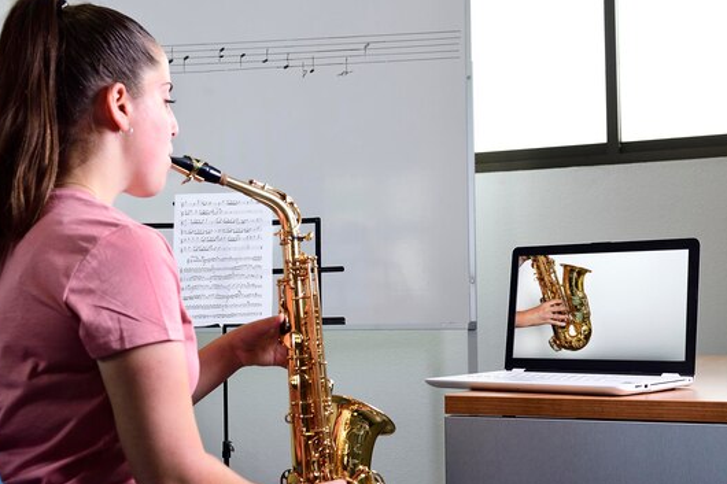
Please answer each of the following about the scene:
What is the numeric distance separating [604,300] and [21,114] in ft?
3.58

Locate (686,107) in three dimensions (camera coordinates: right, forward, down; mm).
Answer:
(1064, 3249, -443)

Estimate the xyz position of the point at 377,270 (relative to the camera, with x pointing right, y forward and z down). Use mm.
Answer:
(46, 3138, 92)

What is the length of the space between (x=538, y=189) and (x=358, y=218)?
2.18 ft

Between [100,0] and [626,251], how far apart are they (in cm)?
225

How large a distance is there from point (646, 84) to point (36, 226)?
2578 millimetres

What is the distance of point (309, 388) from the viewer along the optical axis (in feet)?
6.05

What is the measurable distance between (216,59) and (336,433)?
1756 millimetres

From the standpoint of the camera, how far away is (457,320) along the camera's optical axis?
10.1 feet

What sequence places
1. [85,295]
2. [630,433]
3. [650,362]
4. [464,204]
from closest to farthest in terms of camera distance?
[85,295] → [630,433] → [650,362] → [464,204]

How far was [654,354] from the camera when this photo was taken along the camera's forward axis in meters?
1.74

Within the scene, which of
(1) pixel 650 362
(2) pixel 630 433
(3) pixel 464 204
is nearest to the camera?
(2) pixel 630 433

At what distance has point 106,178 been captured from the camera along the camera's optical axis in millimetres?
1269

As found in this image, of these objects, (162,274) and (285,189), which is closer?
(162,274)

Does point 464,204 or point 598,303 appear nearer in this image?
point 598,303

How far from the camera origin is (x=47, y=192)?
1.19 m

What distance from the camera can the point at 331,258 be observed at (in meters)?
3.17

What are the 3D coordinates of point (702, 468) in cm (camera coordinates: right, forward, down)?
(48, 140, 32)

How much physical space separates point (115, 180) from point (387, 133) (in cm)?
193

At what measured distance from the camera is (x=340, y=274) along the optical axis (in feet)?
10.4

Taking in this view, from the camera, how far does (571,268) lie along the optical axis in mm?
1867

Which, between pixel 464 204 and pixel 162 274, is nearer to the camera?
pixel 162 274

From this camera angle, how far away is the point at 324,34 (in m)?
3.21
